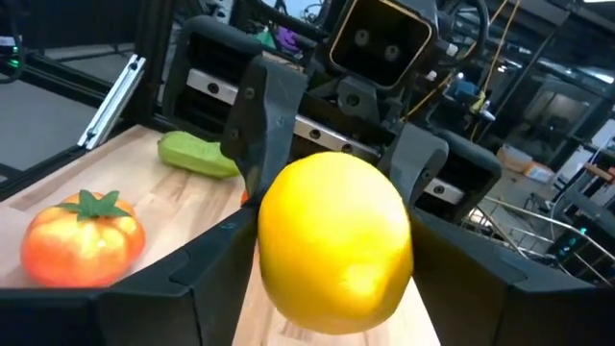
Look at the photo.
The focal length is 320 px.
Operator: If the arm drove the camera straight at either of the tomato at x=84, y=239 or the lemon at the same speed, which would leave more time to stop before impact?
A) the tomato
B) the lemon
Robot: A)
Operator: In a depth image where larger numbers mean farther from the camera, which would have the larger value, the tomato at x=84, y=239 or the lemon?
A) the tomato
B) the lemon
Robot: A)
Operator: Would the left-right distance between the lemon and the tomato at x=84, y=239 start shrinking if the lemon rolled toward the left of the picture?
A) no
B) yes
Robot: B)
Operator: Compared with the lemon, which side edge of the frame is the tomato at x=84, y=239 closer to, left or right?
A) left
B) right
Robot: A)
